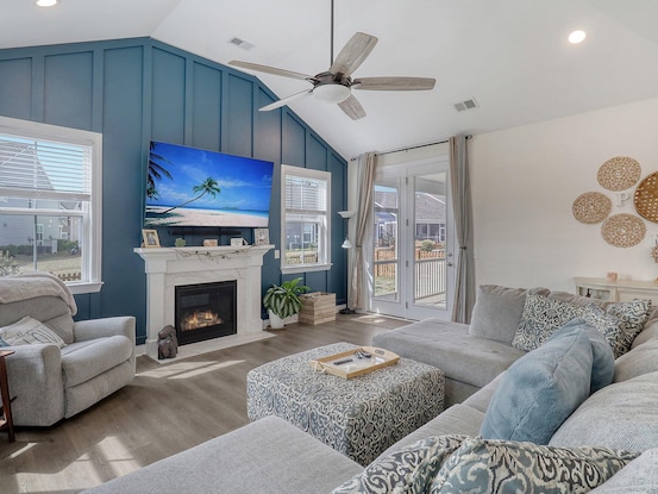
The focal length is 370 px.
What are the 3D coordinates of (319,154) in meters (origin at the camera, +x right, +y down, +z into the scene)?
(-0.16, -1.58, 6.28)

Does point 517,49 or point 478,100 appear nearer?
point 517,49

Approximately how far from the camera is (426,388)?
232cm

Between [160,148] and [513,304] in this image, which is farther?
[160,148]

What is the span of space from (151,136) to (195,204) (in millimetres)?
910

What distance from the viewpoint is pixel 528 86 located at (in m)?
4.14

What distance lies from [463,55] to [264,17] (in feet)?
7.20

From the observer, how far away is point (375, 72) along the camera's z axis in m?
4.55

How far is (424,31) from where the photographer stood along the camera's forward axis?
3894mm

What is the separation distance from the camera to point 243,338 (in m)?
4.88

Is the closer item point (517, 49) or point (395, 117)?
point (517, 49)

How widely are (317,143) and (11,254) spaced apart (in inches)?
169

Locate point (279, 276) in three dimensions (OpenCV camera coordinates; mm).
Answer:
(-780, 470, 5795)

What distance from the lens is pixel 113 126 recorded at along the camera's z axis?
13.4 ft

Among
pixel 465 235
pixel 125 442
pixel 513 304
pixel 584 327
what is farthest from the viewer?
pixel 465 235

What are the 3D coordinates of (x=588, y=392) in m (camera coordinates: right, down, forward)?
(0.89, 0.50, 1.23)

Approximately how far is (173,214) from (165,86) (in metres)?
1.55

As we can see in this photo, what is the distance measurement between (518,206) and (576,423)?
14.3ft

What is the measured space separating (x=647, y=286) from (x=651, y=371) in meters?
3.11

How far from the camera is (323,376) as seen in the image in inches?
90.9

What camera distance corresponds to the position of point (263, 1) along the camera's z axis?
144 inches

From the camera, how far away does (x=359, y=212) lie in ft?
20.9

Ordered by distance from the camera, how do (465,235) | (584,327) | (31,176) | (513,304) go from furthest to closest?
(465,235)
(31,176)
(513,304)
(584,327)
